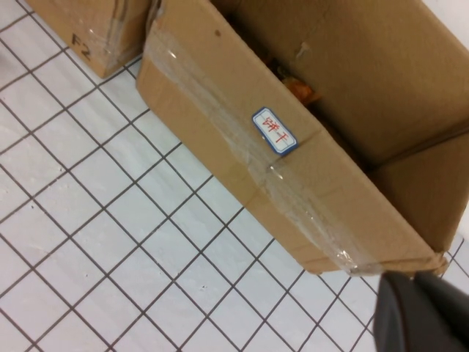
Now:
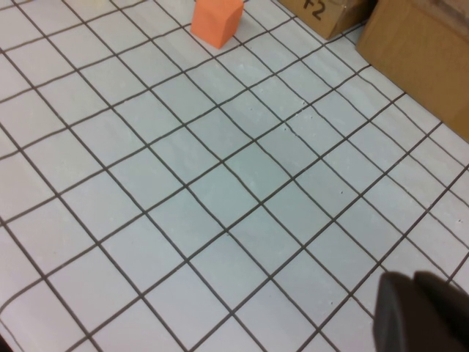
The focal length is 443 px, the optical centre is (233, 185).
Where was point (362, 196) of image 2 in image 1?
[108, 276]
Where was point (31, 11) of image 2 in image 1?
out of view
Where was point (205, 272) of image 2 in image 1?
out of view
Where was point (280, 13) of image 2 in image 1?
[49, 43]
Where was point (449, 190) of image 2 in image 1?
[202, 254]
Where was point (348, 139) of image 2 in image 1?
[106, 209]
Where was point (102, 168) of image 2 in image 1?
out of view
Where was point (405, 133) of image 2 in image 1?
[171, 192]
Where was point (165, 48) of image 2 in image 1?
out of view
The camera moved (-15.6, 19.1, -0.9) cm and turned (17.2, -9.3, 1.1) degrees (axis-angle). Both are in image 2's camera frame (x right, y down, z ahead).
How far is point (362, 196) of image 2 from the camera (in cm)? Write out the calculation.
Match in image 1: (108, 276)
Lens distortion: small
Without the rotation = (108, 276) rotated by (-17.2, 9.3, -1.1) degrees = (177, 425)
Parallax in y = 425 − 196 = 229 px
Pixels from centre = 425 − 185 = 240 px
Depth = (focal length × move down − pixels from centre × move ahead) ÷ parallax = (443 × 19.1 − 240 × (-0.9)) ÷ 229 = (8461.3 − (-216)) ÷ 229 = 8677.3 ÷ 229 = 37.9 cm
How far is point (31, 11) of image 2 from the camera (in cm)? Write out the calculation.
Match in image 1: out of view, so can't triangulate
Estimated depth ≈ 40.4 cm
